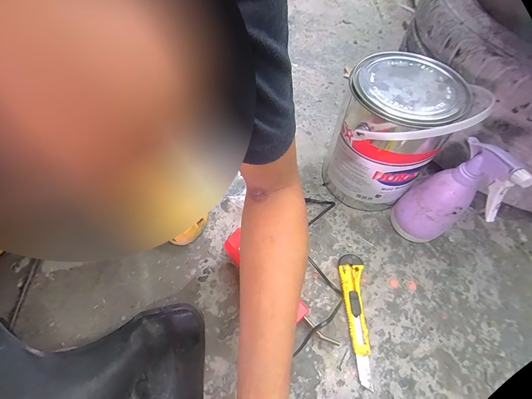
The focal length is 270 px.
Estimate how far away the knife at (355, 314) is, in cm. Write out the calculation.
Edges: (349, 254), (360, 384)
Actual span across the view ~ 19.8 cm
Span in pixels = sqrt((360 - 349)**2 + (384 - 254)**2) = 130 px
Distance from the camera = focal length * actual span / span in pixels = 270 * 19.8 / 130 = 41.1 cm
